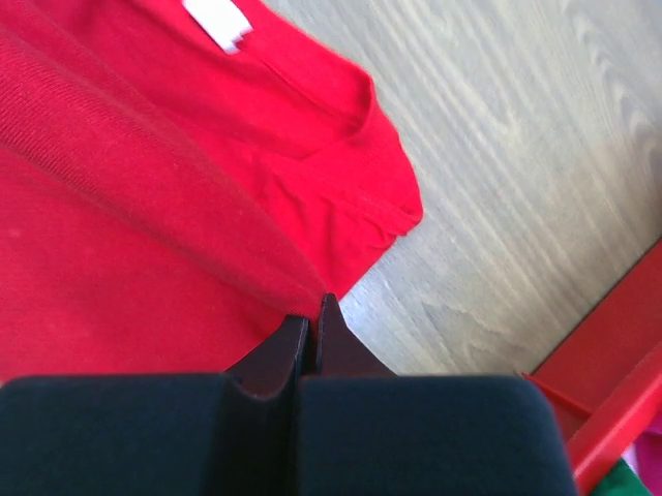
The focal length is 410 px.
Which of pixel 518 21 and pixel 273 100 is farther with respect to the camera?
pixel 518 21

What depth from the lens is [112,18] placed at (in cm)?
17.8

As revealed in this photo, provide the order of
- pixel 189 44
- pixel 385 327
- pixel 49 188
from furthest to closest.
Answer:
pixel 385 327 → pixel 189 44 → pixel 49 188

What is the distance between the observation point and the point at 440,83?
8.79 inches

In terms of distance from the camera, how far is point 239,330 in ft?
0.584

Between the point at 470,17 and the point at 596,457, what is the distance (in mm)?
229

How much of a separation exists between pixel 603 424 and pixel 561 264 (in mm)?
104

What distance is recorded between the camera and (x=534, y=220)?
0.808 feet

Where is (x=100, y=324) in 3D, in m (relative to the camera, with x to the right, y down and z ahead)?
(-0.099, 0.032, 0.171)

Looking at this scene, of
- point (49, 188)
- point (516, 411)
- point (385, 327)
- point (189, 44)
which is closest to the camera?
point (516, 411)

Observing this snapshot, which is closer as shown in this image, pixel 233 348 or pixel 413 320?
pixel 233 348

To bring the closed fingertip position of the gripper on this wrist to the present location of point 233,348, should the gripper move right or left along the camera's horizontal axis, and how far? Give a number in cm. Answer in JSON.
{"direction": "left", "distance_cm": 3.8}

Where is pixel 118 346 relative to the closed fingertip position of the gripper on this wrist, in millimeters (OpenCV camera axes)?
(-87, 22, 24)

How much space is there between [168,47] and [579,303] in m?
0.278

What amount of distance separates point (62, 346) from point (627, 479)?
243 millimetres

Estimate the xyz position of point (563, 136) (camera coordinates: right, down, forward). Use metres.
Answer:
(0.140, -0.069, 0.245)

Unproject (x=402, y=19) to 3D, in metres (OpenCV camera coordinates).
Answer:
(0.037, -0.123, 0.215)

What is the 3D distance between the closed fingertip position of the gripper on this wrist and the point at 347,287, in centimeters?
6.7

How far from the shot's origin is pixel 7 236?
0.534 feet

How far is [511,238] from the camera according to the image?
0.243 meters

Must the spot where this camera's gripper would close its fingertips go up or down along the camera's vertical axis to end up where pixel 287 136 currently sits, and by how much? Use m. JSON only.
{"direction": "up", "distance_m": 0.076}

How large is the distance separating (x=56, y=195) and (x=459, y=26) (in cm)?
21.8

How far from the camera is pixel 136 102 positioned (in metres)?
0.153

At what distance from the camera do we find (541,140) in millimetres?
242

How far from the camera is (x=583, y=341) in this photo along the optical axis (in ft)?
0.795

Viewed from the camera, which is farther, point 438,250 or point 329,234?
point 438,250

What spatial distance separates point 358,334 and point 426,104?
132 millimetres
